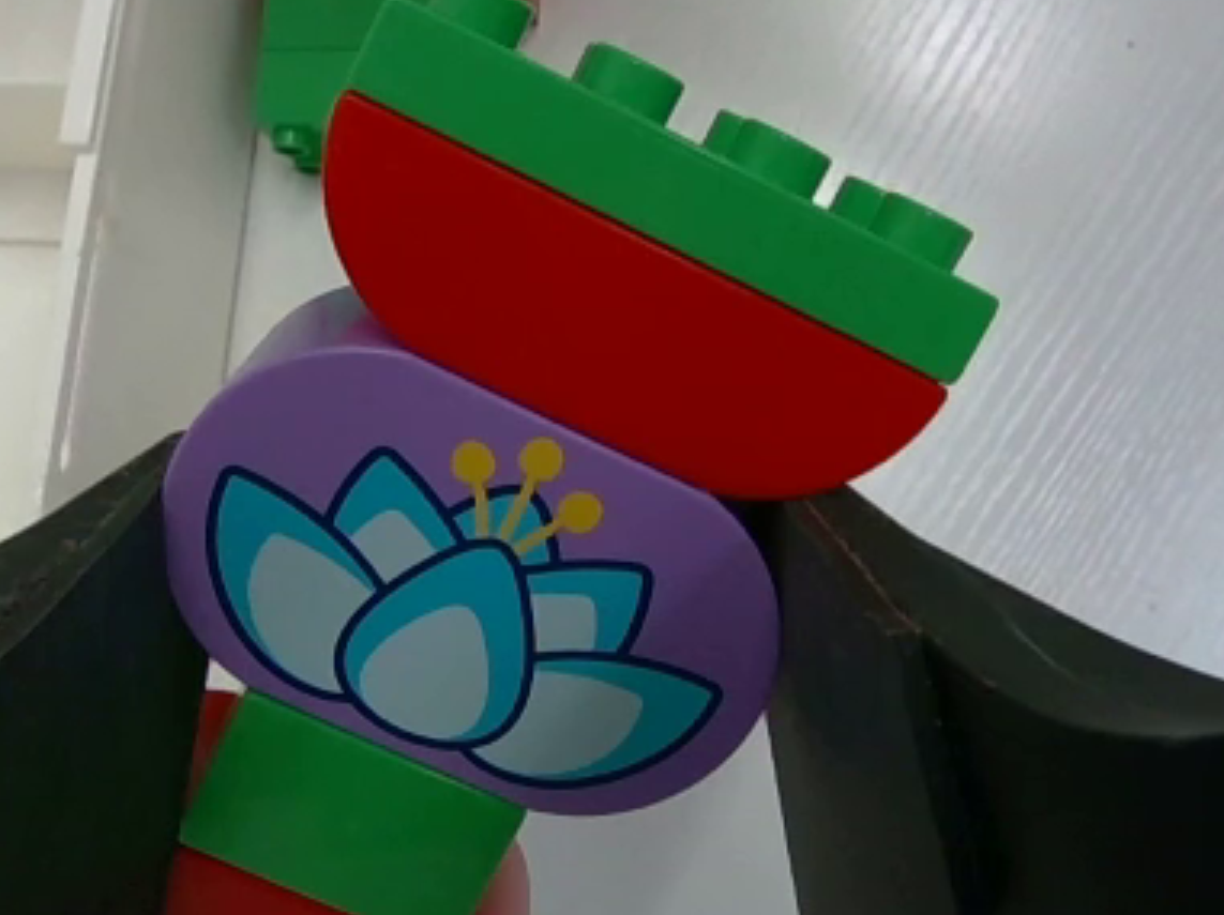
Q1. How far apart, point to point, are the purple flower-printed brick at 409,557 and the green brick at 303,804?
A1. Approximately 31 mm.

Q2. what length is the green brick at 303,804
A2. Approximately 32 mm.

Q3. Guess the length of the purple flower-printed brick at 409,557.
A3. Approximately 62 mm.

